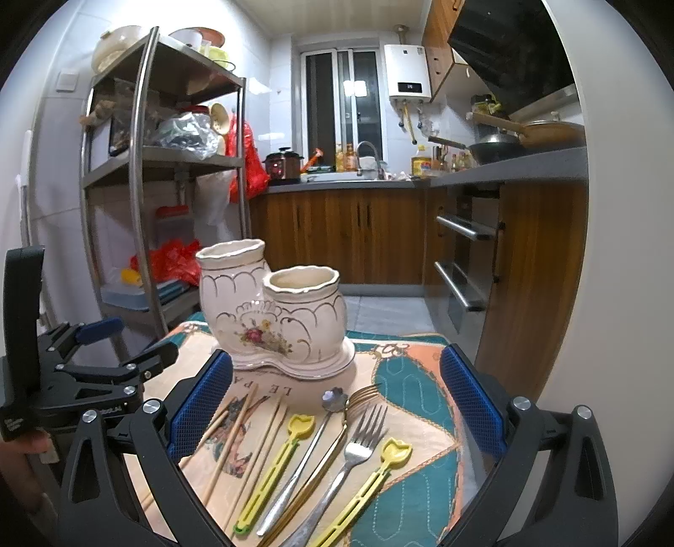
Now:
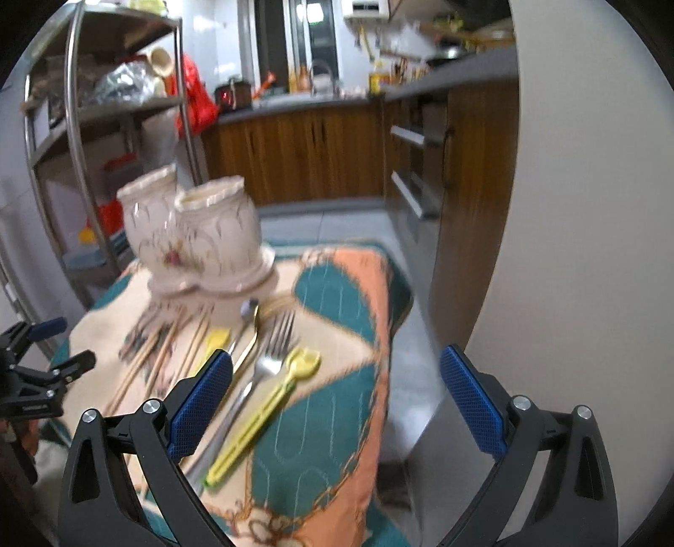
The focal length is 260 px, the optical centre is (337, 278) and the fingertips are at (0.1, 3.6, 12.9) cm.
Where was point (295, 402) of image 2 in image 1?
[390, 487]
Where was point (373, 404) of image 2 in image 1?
[456, 486]
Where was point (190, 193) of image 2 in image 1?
[283, 276]
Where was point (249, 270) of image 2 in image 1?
[334, 359]
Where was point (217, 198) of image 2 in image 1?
[317, 288]
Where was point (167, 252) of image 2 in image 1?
[249, 328]
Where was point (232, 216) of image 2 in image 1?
[330, 307]
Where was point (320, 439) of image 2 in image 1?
[417, 518]
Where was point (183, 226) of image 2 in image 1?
[274, 307]
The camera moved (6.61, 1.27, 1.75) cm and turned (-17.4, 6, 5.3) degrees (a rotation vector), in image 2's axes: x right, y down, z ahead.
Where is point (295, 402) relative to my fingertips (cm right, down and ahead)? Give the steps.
Match in image 1: (390, 487)
Lens distortion: too large to triangulate
Estimated depth ≈ 17.3 cm
Right of the camera ≈ -3.1 cm
Down from the camera ≈ 9.1 cm
From the fingertips = (right, down, depth) - fingertips = (-3.1, 9.1, 17.3) - (0.1, 3.6, 12.9) = (-3.2, 5.5, 4.4) cm
Between the fingers? no
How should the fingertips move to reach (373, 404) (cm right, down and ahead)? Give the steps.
Match in image 1: (456, 486)
Lens distortion: too large to triangulate
Estimated depth ≈ 17.5 cm
Right of the camera ≈ 2.6 cm
Down from the camera ≈ 9.4 cm
From the fingertips = (right, down, depth) - fingertips = (2.6, 9.4, 17.5) - (0.1, 3.6, 12.9) = (2.5, 5.8, 4.6) cm
Between the fingers? no
